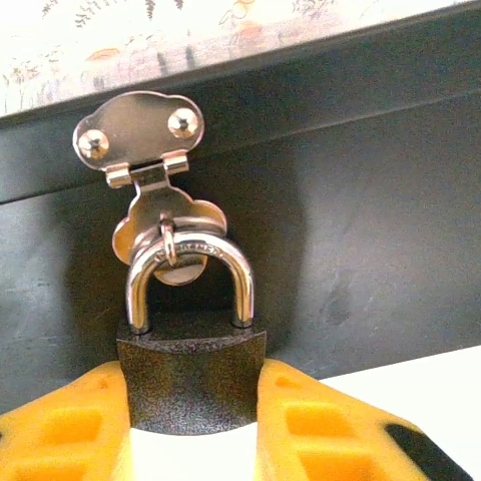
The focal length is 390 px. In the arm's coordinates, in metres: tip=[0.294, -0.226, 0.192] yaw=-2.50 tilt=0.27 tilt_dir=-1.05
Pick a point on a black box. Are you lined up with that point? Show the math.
Black box: at (383, 220)
Where the gripper would land: (192, 383)
Gap right in the picture ≈ 0.039 m
Gap up in the picture ≈ 0.040 m
Picture right, in the arm's axes = (cos(yaw), sin(yaw)) = (cos(-2.50), sin(-2.50)) = (-0.801, -0.598)
Picture up, in the arm's axes = (-sin(yaw), cos(yaw)) = (0.598, -0.801)
Move = gap right × picture right + gap up × picture up = 0.039 × (-0.801, -0.598) + 0.040 × (0.598, -0.801) = (-0.007, -0.055) m
Target = tip + move = (0.294, -0.226) + (-0.007, -0.055) = (0.287, -0.281) m
Length of the move = √((-0.007)² + (-0.055)²) = 0.055 m
Lined up (within 0.02 m)? 0.055 ≥ 0.02, so no
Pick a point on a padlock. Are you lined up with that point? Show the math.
Padlock: at (188, 381)
Where the gripper would land: (192, 383)
Gap right in the picture ≈ -0.002 m
Gap up in the picture ≈ 0.011 m
Picture right, in the arm's axes = (cos(yaw), sin(yaw)) = (cos(-2.50), sin(-2.50)) = (-0.801, -0.598)
Picture up, in the arm's axes = (-sin(yaw), cos(yaw)) = (0.598, -0.801)
Move = gap right × picture right + gap up × picture up = -0.002 × (-0.801, -0.598) + 0.011 × (0.598, -0.801) = (0.008, -0.008) m
Target = tip + move = (0.294, -0.226) + (0.008, -0.008) = (0.302, -0.234) m
Length of the move = √(0.008² + (-0.008)²) = 0.011 m
Lined up (within 0.02 m)? 0.011 < 0.02, so yes
